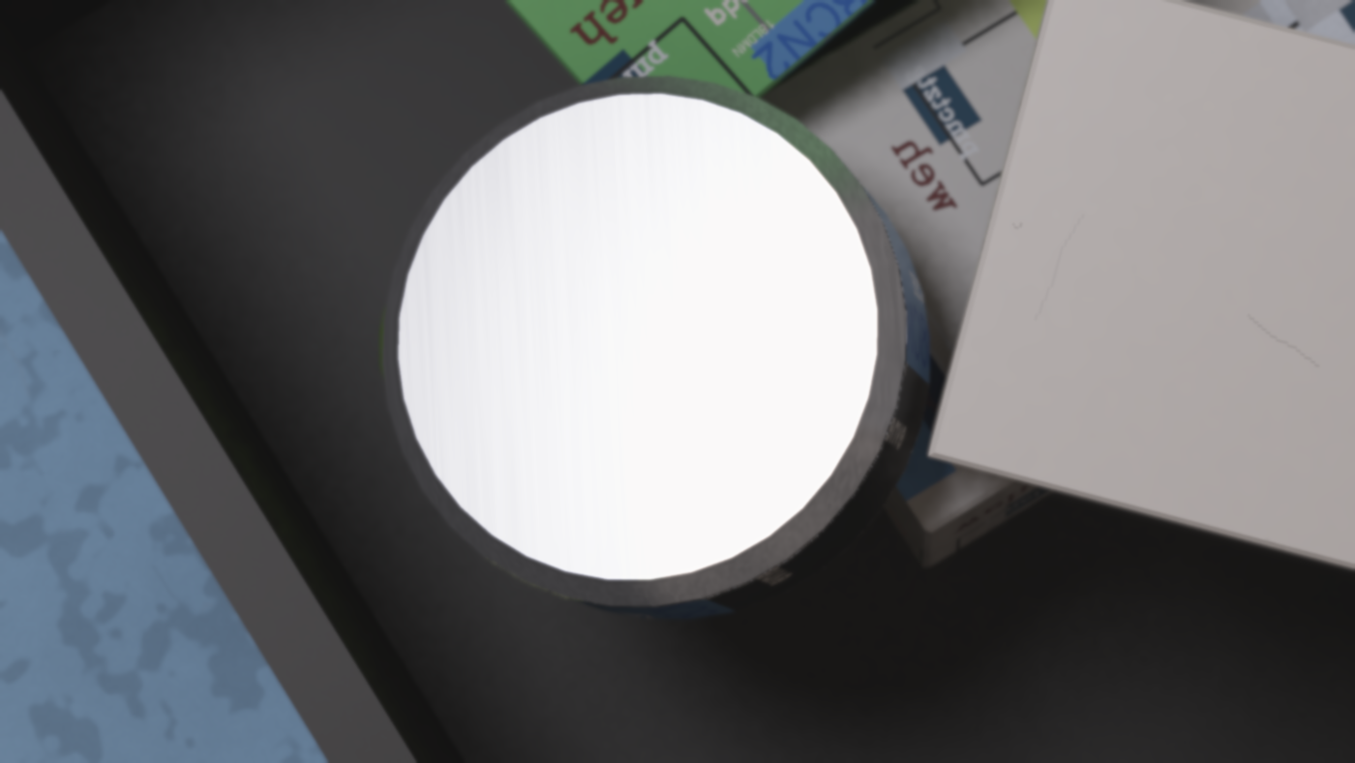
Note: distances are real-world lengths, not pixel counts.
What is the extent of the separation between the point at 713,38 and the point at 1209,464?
0.407 feet

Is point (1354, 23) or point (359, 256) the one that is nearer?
point (1354, 23)

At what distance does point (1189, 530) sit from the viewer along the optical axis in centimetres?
73.0

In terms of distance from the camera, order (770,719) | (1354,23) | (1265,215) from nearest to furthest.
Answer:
(1265,215)
(1354,23)
(770,719)

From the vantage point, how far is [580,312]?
22.97 inches

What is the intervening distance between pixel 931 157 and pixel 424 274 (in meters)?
0.101

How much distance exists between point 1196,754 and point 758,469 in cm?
18.5

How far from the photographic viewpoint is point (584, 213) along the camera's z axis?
586 mm

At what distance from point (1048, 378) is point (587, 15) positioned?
0.118m

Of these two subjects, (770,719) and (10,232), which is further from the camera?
(770,719)

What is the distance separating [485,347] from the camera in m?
0.586

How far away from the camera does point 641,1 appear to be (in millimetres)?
614

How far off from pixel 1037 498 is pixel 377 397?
150mm

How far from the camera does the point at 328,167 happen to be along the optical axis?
0.740 metres

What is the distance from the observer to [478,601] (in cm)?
72.9

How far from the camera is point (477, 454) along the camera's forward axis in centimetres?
58.4

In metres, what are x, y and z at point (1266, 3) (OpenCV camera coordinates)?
(0.109, -0.070, 0.683)

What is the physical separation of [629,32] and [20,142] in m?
0.106

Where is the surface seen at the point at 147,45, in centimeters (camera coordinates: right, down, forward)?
(-10.6, -6.7, 74.3)

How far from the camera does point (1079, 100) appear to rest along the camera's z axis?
540 millimetres

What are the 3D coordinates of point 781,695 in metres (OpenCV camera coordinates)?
(0.020, 0.062, 0.727)

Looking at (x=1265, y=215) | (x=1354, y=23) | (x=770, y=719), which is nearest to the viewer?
(x=1265, y=215)

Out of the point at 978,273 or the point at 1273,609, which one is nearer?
the point at 978,273
